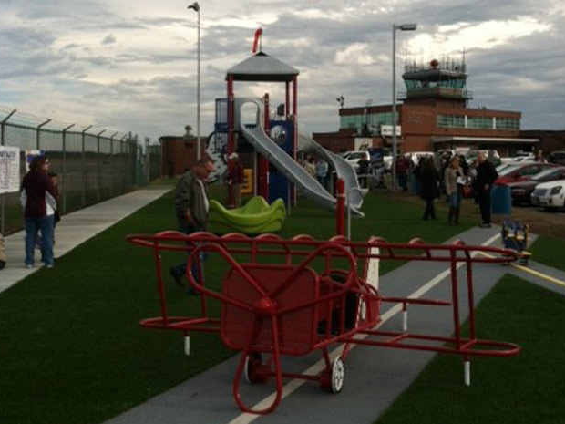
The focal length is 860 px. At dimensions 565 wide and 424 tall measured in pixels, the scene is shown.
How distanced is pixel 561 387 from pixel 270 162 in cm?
2311

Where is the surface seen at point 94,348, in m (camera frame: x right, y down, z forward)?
(-1.73, 1.26, 7.94)

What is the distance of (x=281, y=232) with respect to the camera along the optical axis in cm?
2048

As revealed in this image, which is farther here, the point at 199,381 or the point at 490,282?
the point at 490,282

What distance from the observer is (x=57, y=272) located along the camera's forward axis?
43.5ft

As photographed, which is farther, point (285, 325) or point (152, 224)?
point (152, 224)

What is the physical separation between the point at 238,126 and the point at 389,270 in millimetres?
16795

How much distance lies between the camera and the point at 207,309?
396 inches

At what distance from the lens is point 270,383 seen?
686 centimetres

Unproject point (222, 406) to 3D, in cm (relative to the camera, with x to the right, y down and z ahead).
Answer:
(-43, 140, 622)

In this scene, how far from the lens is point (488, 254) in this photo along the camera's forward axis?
16.3 metres

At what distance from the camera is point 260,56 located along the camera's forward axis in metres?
31.3

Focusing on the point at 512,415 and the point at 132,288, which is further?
the point at 132,288

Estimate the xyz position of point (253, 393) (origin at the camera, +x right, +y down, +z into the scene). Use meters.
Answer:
(-0.22, 1.38, 6.57)

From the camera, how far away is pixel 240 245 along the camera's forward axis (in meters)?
17.3

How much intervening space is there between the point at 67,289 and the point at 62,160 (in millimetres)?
14519

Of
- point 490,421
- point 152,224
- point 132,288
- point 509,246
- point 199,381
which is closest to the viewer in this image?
point 490,421

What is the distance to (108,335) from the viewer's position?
855cm

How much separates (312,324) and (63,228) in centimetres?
1567

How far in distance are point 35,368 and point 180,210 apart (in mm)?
4190

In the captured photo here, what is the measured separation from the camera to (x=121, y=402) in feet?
20.5

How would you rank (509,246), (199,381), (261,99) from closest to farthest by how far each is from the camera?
(199,381) < (509,246) < (261,99)

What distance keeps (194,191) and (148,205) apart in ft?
66.5
